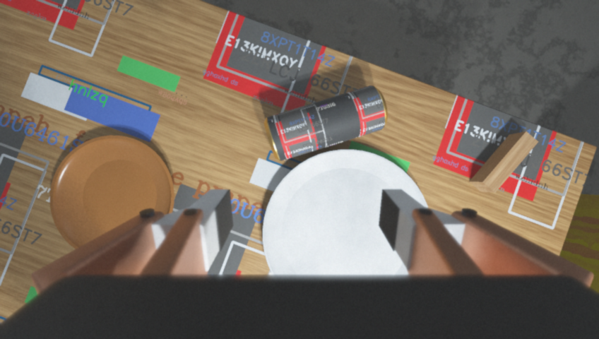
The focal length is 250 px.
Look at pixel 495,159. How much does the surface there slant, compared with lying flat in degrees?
90°

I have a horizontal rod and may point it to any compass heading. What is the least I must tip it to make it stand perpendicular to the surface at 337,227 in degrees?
90°

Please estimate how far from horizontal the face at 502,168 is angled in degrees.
0°

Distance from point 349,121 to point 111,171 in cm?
30cm

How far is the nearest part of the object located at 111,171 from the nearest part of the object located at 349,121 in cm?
13cm

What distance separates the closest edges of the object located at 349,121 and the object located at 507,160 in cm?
13cm

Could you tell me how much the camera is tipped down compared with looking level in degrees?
88°

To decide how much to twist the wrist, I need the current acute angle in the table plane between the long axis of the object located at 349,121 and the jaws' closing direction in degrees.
17°

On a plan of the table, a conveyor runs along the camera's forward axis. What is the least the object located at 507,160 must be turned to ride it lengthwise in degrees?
43°

